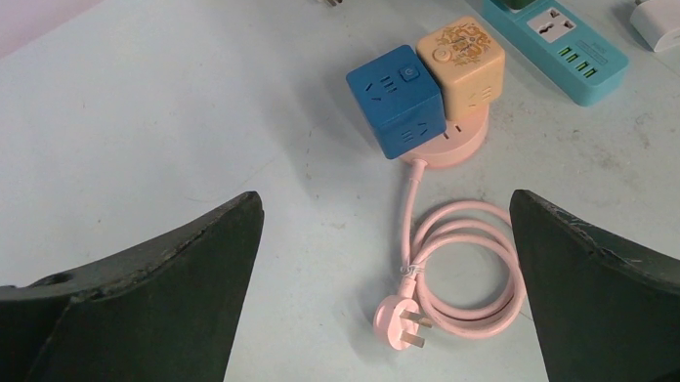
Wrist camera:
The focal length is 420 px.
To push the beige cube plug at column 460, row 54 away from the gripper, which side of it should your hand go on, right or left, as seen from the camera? Left
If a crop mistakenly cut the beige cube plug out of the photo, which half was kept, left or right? Left
